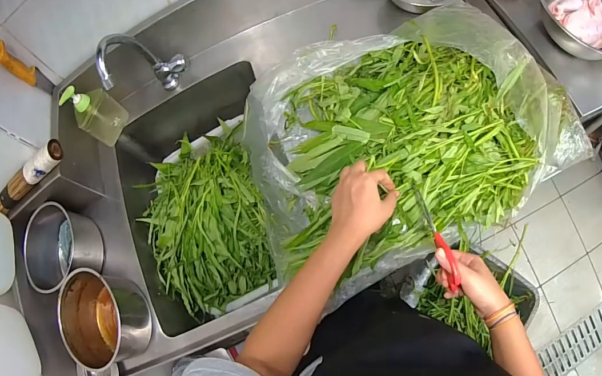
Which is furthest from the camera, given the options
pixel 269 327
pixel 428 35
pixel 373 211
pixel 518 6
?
pixel 518 6

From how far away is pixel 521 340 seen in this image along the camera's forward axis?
1.115 ft

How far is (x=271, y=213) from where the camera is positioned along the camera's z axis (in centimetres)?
66.5

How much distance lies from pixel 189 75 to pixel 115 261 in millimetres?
420

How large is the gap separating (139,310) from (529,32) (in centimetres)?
98.7

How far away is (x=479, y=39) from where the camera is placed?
51.3 centimetres

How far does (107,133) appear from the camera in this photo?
68.2 centimetres

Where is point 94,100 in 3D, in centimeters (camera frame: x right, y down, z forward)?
(-43.4, -17.7, 61.6)

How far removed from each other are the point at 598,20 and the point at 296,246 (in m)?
0.754

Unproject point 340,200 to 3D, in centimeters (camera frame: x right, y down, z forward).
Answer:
(5.3, 1.6, 46.8)

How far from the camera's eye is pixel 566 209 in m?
1.237

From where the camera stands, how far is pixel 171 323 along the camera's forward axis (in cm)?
64.4

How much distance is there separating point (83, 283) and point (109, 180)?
22.4cm

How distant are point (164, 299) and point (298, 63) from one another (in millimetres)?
523

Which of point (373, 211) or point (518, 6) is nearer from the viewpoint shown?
point (373, 211)

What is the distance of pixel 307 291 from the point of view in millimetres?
418

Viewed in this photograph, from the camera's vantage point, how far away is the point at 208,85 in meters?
0.759

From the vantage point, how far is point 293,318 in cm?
40.6

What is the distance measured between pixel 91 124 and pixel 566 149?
0.925m

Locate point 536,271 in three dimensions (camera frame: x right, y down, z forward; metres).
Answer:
(0.961, 0.350, 1.192)

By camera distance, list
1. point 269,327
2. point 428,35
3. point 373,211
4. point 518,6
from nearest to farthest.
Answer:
point 269,327, point 373,211, point 428,35, point 518,6

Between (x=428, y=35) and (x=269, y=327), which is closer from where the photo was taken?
(x=269, y=327)

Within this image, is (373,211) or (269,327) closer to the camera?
(269,327)
